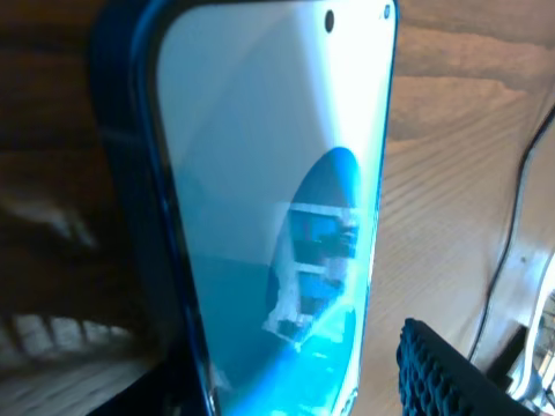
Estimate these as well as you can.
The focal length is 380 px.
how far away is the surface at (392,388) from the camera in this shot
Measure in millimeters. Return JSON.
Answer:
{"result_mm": 216}
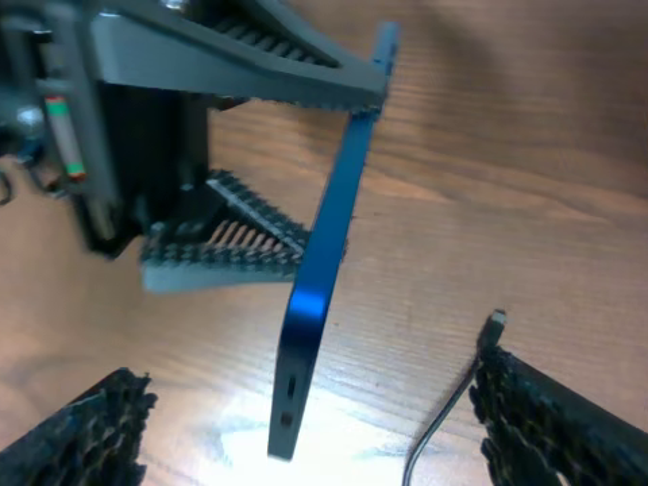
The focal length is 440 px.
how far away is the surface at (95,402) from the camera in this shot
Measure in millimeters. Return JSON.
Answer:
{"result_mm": 76}
